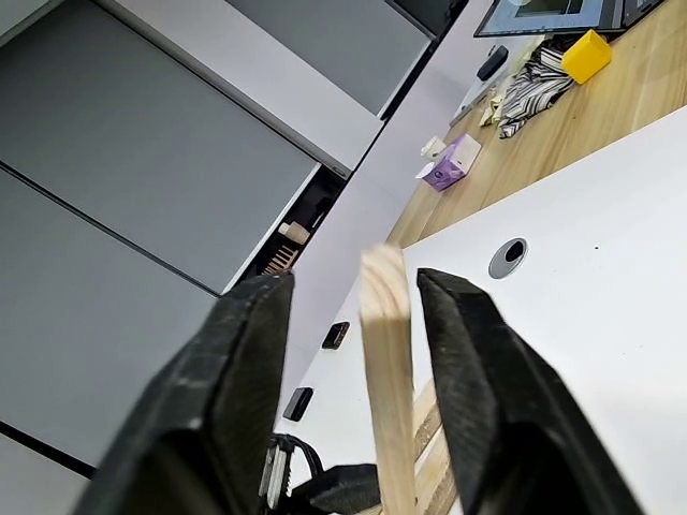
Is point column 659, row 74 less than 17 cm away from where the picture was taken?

no

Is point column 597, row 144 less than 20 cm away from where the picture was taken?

no

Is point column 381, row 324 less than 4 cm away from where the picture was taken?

no

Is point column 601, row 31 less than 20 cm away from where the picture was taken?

no

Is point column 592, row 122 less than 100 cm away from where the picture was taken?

yes

